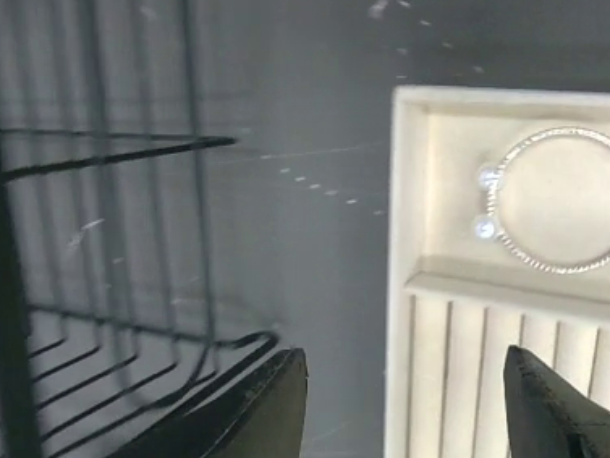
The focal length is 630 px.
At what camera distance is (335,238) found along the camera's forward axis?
0.980 ft

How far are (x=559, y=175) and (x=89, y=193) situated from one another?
0.833 ft

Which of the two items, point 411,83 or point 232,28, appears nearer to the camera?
point 411,83

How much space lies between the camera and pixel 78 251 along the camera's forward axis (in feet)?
1.270

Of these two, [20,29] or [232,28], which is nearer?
[232,28]

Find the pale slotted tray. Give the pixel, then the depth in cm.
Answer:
(419, 381), 27.4 cm

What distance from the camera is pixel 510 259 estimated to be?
25.3cm

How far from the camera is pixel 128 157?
351 millimetres

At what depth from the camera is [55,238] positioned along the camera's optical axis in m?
0.393

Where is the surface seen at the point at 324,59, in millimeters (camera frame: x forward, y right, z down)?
(283, 9, -73)

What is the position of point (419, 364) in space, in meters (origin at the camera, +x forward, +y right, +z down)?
(0.273, 0.051, 0.060)

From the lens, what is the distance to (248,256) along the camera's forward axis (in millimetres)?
327

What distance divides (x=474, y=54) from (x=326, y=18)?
68 mm

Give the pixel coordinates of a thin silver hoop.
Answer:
(568, 199)

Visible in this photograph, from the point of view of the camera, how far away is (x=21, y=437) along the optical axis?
0.195 m

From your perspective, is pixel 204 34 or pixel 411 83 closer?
pixel 411 83

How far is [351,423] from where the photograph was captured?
12.49 inches

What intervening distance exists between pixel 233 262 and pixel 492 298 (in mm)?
141
